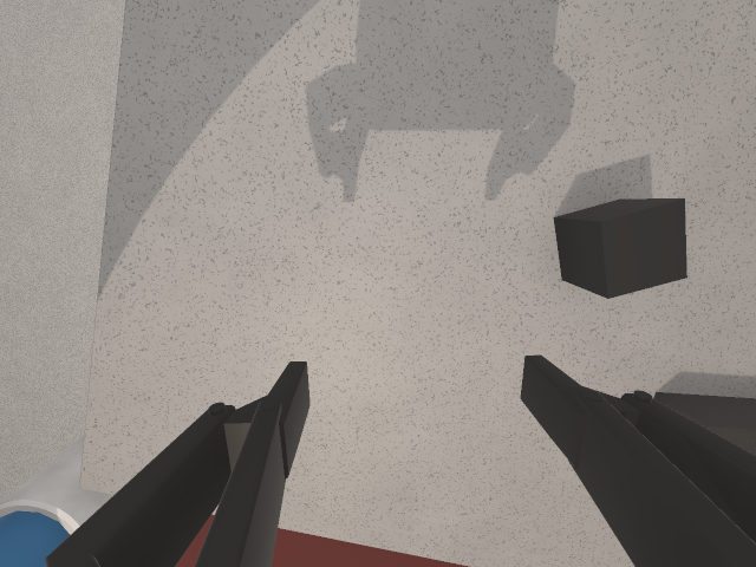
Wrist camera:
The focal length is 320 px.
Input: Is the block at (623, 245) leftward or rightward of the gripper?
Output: Right.
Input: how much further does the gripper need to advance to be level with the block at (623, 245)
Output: 8 cm.
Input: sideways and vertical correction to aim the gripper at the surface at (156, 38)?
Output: Left by 16 cm and up by 18 cm.
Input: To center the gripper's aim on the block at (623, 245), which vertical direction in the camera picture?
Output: Up.
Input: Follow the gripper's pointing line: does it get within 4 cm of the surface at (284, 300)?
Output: No.
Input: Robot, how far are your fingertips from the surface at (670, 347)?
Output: 29 cm.
